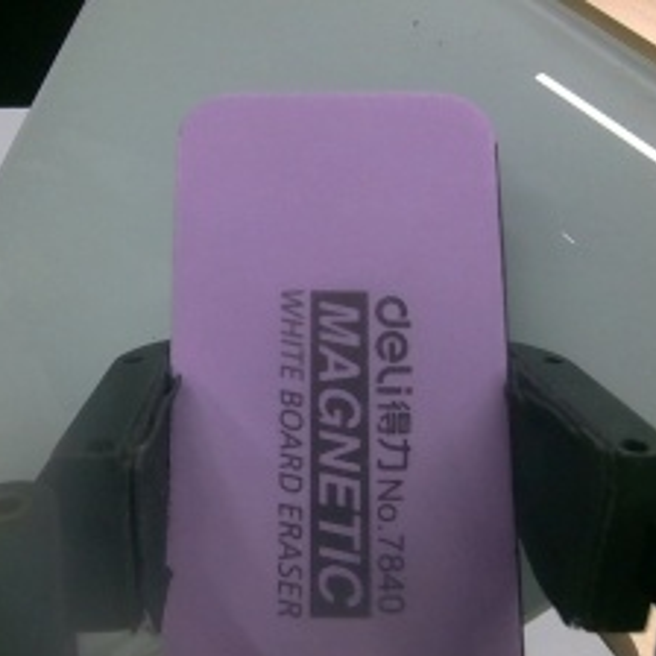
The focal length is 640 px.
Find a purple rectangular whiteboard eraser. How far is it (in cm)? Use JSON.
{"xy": [344, 595], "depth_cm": 8.8}
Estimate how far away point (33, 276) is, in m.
0.212
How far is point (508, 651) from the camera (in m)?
0.086
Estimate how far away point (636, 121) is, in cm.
12.2
